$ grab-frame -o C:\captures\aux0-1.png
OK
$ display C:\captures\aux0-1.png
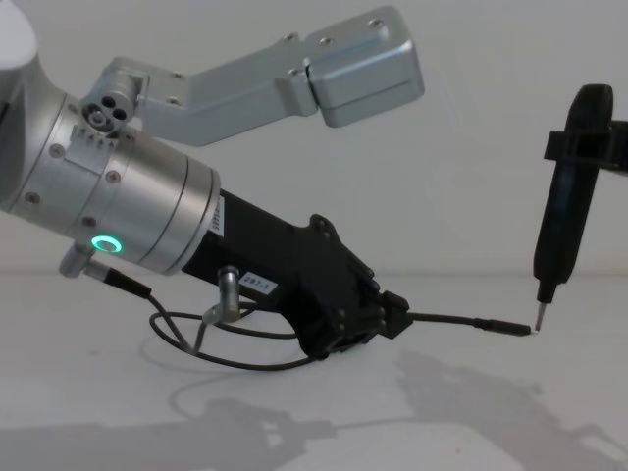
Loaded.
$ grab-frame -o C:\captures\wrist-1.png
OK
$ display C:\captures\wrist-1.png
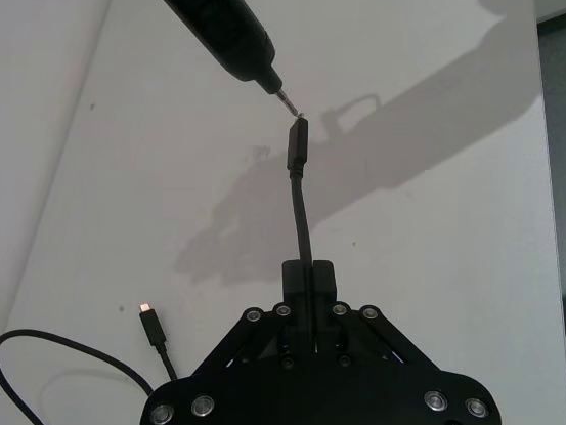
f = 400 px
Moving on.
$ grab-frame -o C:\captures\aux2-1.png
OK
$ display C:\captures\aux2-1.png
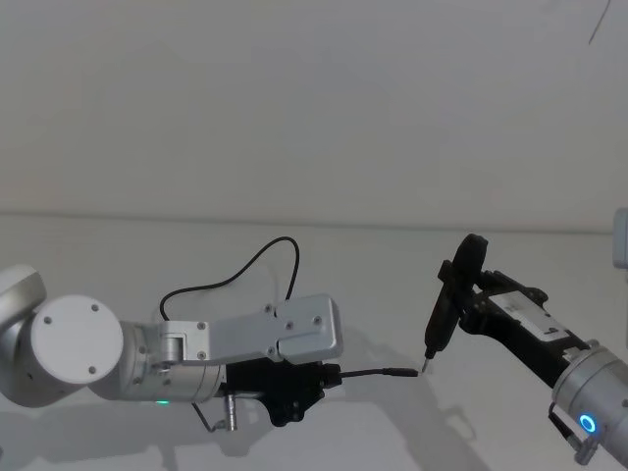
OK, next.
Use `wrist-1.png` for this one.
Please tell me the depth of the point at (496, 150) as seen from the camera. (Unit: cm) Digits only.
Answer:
24.7
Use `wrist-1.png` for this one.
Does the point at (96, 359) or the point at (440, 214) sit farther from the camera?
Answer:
point at (96, 359)
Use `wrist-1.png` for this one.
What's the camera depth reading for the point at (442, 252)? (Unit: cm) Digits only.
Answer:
23.0
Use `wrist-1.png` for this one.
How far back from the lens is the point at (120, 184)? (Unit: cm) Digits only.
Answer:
36.8
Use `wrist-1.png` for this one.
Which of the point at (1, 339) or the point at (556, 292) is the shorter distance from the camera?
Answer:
point at (556, 292)
